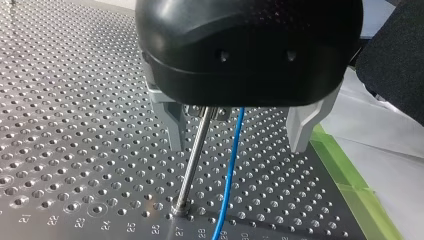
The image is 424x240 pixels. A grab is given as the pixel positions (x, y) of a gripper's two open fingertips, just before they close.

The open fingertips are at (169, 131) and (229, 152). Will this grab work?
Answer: Yes

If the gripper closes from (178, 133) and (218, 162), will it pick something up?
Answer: Yes

